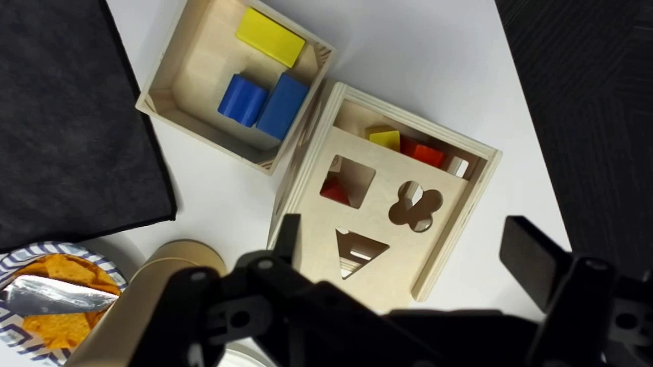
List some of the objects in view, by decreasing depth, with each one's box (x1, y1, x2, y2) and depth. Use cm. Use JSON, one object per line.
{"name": "black cloth", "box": [496, 0, 653, 278], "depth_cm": 124.7}
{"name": "orange tortilla chip", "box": [86, 311, 106, 329], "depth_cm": 43.1}
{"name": "orange tortilla chip", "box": [96, 268, 117, 285], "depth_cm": 41.6}
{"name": "orange tortilla chip", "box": [23, 313, 90, 348], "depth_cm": 41.6}
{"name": "patterned bowl", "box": [0, 242, 128, 366], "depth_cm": 41.3}
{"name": "orange tortilla chip", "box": [44, 254, 96, 284], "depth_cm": 40.3}
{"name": "orange tortilla chip", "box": [14, 262, 48, 277], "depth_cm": 39.9}
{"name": "silver metal utensil", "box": [0, 275, 118, 317], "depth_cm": 39.8}
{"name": "black cloth", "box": [0, 0, 177, 249], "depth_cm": 39.4}
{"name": "wooden tray", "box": [136, 0, 334, 174], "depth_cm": 38.4}
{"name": "red block", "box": [320, 177, 351, 206], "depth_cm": 38.1}
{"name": "yellow block", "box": [368, 130, 400, 152], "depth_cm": 37.9}
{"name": "blue block", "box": [256, 73, 309, 140], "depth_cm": 37.0}
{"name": "blue block", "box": [217, 74, 268, 127], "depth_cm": 36.2}
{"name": "red block", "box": [400, 136, 445, 168], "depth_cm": 35.7}
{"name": "yellow block", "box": [236, 8, 305, 68], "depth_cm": 35.1}
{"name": "wooden shape sorter box", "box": [268, 81, 501, 311], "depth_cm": 30.8}

